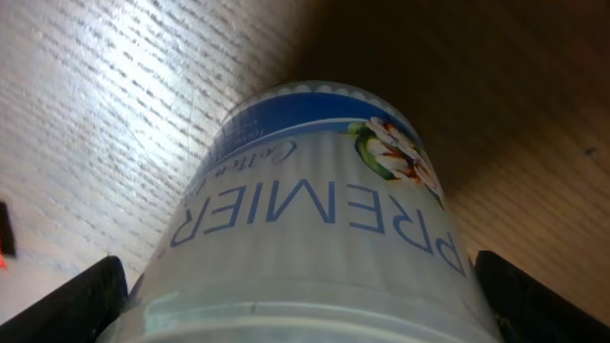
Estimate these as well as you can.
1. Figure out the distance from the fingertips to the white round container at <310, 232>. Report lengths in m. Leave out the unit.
0.038
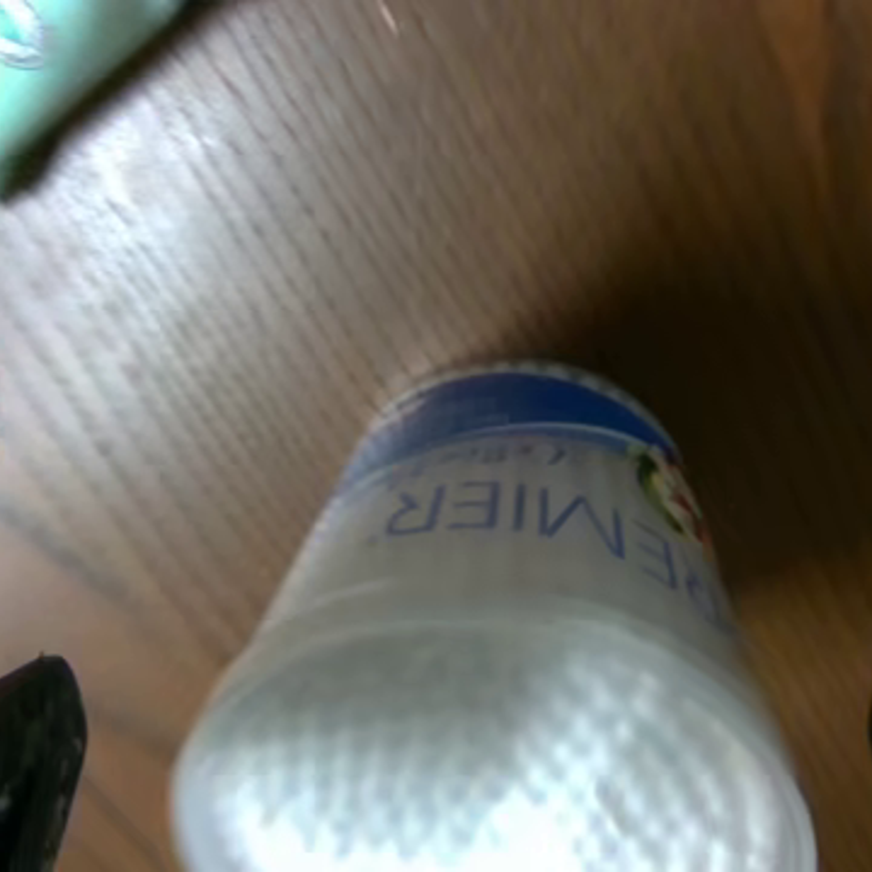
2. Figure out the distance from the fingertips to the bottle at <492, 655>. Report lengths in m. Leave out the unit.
0.019
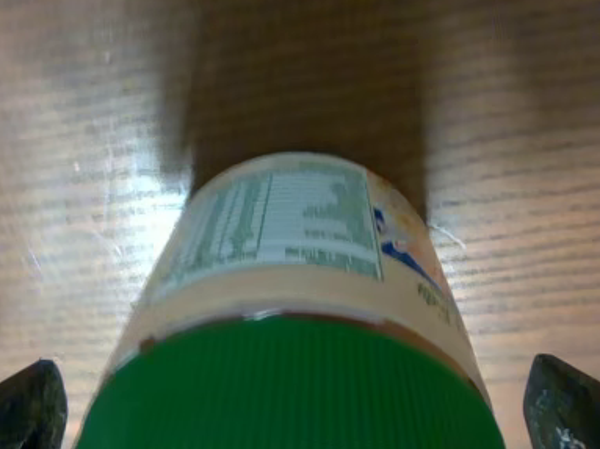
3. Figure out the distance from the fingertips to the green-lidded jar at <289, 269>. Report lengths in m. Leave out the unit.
0.032
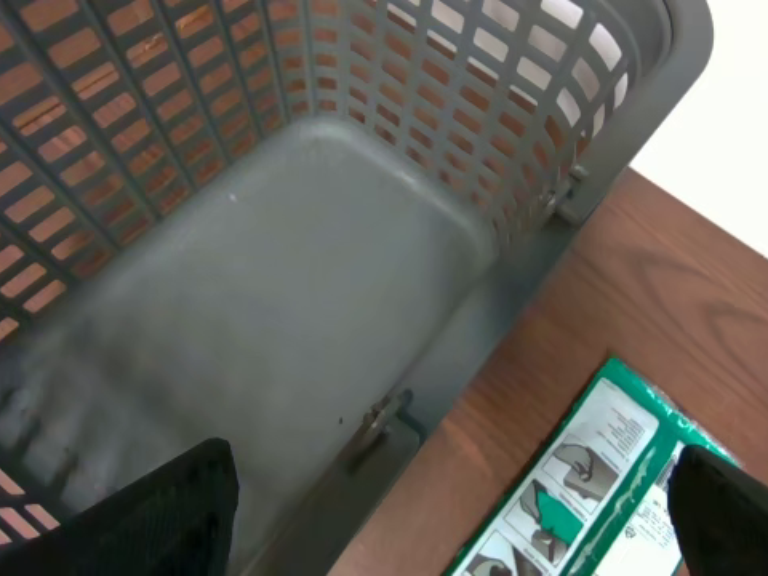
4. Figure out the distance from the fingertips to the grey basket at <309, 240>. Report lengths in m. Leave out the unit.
0.384
